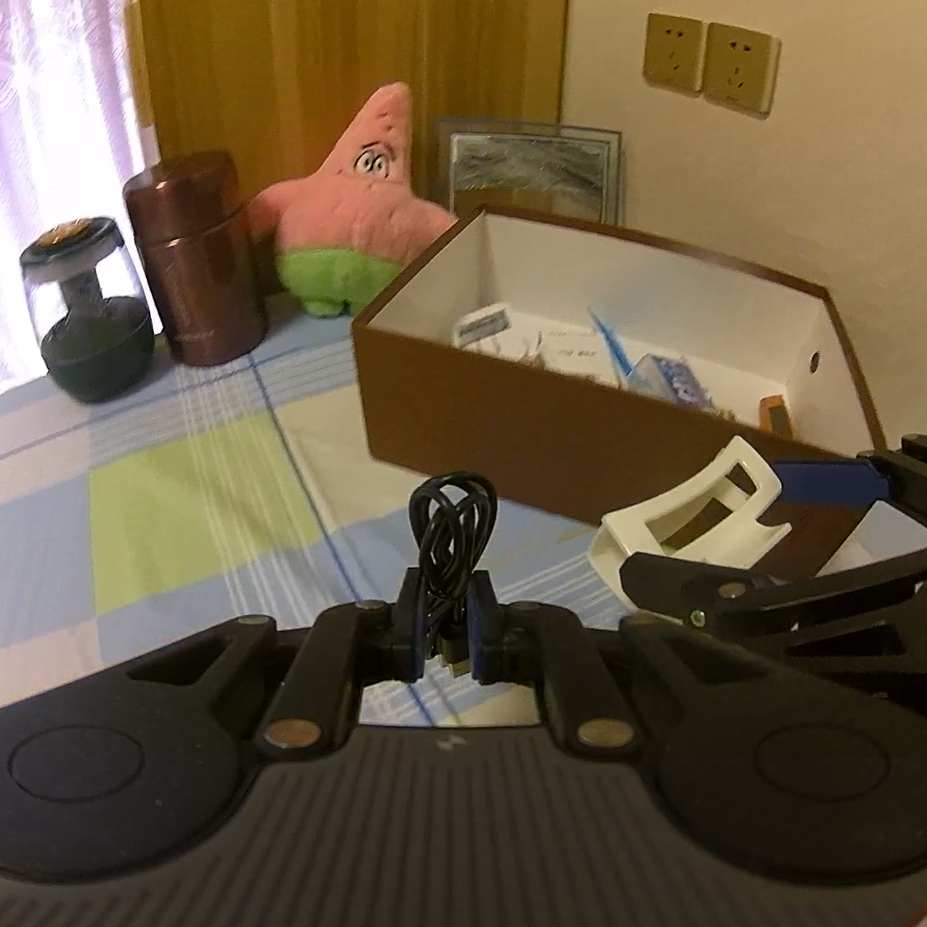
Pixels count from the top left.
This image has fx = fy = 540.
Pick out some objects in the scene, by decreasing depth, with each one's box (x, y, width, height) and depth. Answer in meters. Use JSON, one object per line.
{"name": "picture frame", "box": [437, 118, 185, 107], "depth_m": 0.547}
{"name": "pink starfish plush toy", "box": [248, 83, 207, 233], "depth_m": 0.454}
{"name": "brown box", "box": [353, 208, 532, 370], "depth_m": 0.441}
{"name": "blue pen", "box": [588, 309, 46, 74], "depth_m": 0.439}
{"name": "wall power socket", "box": [644, 14, 62, 78], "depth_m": 0.415}
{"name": "dark green glass jar", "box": [20, 218, 135, 185], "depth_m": 0.409}
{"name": "orange small object", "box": [759, 394, 35, 46], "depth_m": 0.402}
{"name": "brown metal thermos", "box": [123, 150, 143, 216], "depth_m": 0.383}
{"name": "blue small package", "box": [653, 356, 61, 54], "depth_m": 0.368}
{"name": "wall power socket", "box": [703, 23, 78, 91], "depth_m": 0.360}

